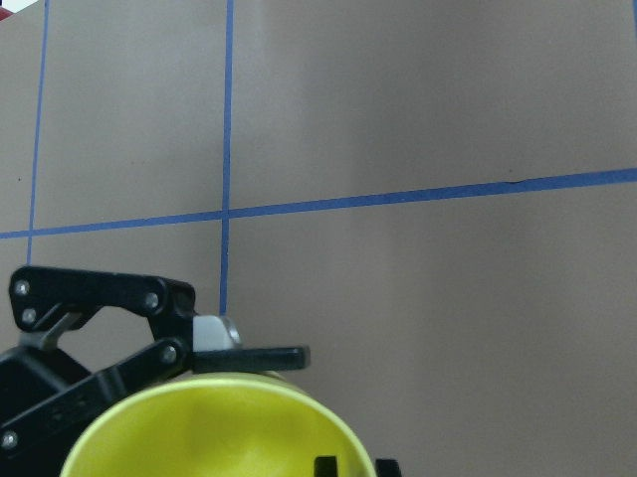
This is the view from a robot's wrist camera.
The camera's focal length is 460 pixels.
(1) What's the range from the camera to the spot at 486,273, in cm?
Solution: 38.4 cm.
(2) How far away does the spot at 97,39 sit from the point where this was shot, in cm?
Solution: 70.5 cm.
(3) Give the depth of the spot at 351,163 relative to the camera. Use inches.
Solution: 18.1 in.
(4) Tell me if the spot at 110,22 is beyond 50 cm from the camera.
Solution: Yes.
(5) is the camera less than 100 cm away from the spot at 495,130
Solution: Yes.
